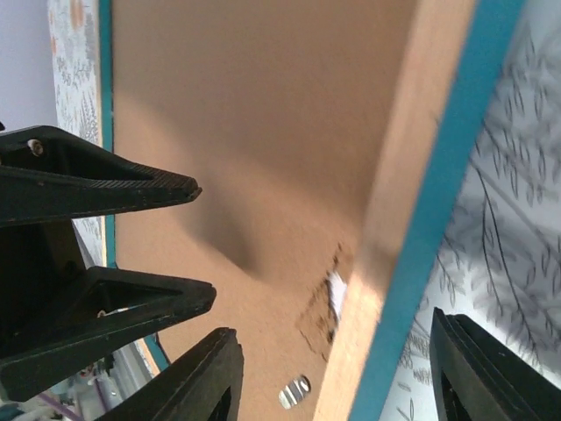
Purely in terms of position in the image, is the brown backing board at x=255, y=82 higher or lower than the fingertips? Higher.
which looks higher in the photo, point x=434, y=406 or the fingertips The fingertips.
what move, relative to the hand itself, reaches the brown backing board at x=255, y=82 Left by 3.4 cm, up by 5.4 cm, forward by 9.0 cm.
